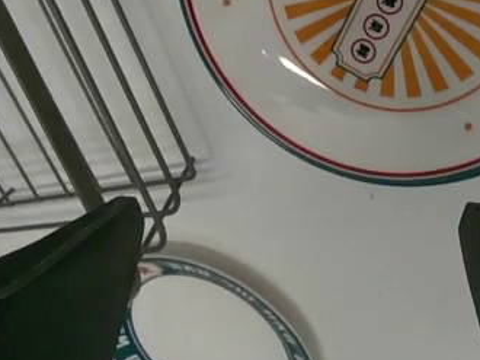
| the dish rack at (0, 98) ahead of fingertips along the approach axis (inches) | 7.5 |
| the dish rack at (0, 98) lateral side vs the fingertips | left |
